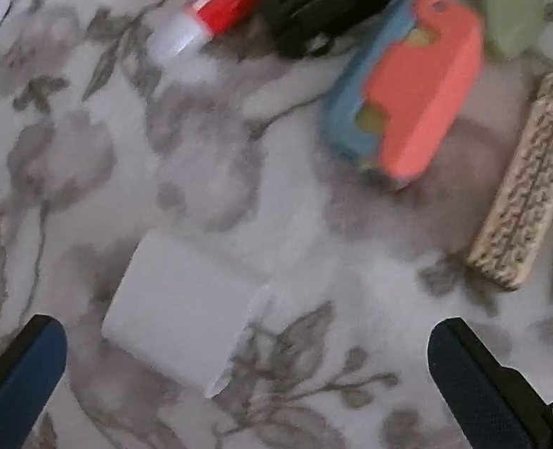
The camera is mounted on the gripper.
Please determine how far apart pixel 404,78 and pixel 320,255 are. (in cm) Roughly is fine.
My estimate is 7 cm.
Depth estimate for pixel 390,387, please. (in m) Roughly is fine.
It's about 0.14 m away.
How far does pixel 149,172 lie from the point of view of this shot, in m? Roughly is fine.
It's about 0.17 m away.
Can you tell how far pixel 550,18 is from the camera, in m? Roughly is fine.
The camera is 0.14 m from pixel 550,18.
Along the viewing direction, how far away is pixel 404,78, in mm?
Maybe 133 mm.
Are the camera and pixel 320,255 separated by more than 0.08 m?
Yes
